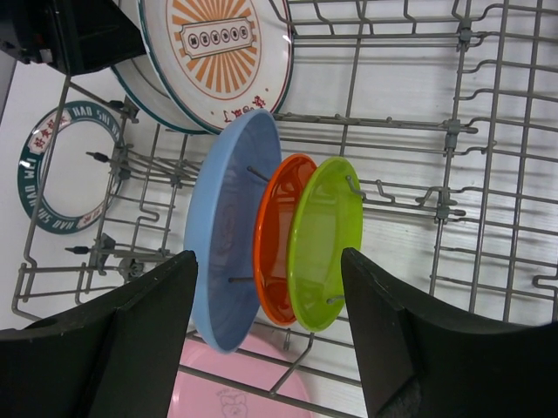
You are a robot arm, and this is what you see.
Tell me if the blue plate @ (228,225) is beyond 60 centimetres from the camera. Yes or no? no
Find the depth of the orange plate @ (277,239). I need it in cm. 26.7 centimetres, roughly.
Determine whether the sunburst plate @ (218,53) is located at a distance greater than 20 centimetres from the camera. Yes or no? yes
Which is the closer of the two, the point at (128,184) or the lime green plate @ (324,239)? That's the lime green plate @ (324,239).
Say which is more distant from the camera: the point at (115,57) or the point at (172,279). The point at (115,57) is farther.
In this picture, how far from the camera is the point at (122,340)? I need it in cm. 8.0 centimetres, roughly.
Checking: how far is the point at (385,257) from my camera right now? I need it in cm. Depth: 37.6 centimetres.
